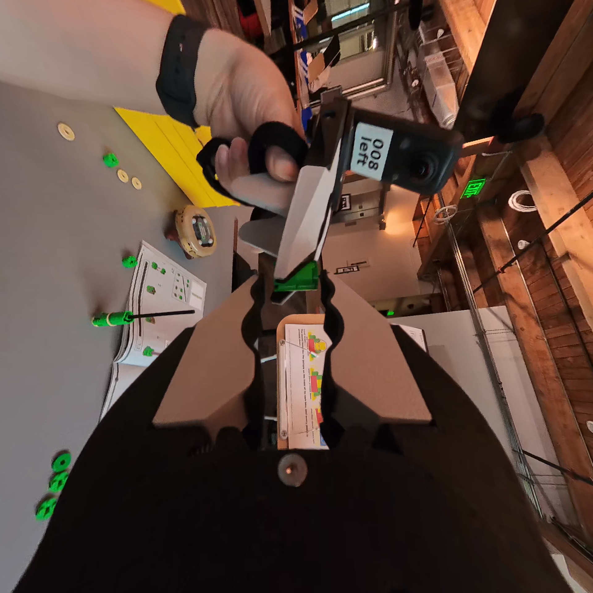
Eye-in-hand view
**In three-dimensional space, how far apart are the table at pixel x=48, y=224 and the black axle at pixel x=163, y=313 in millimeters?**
158 mm

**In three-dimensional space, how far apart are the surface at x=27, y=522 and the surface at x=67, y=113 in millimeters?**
450 mm

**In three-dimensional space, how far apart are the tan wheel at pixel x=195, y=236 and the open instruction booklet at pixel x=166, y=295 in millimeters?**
122 mm

